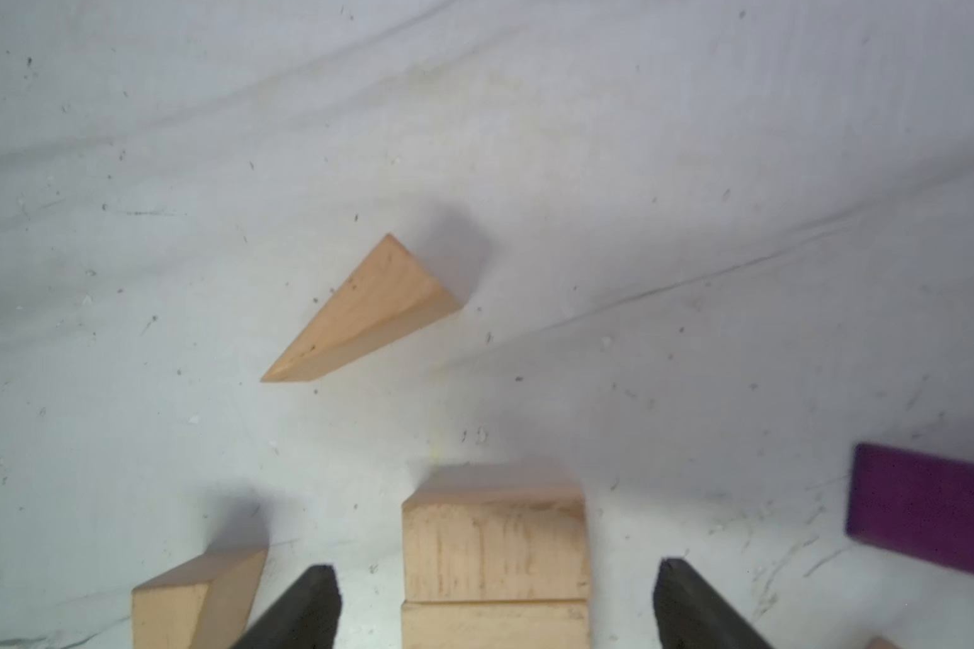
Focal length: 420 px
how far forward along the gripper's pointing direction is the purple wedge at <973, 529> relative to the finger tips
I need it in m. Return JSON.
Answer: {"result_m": 0.026}
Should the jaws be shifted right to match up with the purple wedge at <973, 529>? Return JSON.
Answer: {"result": true}
